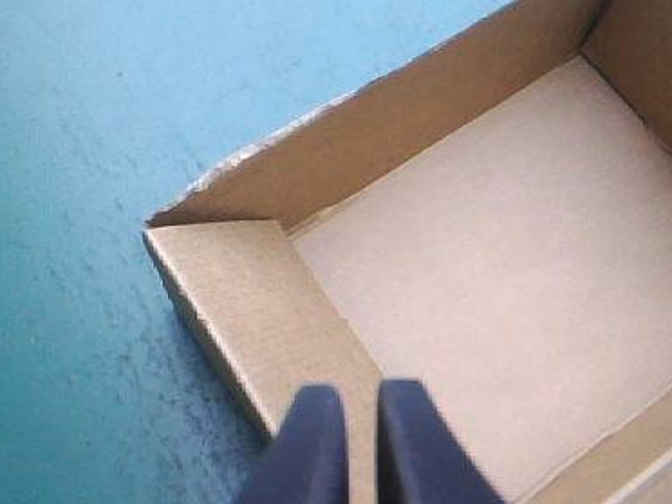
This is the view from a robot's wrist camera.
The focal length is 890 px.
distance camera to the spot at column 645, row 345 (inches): 18.3
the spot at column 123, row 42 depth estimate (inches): 20.2
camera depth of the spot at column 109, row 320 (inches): 18.0
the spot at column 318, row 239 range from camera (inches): 18.8
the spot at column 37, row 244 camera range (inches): 18.5
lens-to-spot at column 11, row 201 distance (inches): 18.8
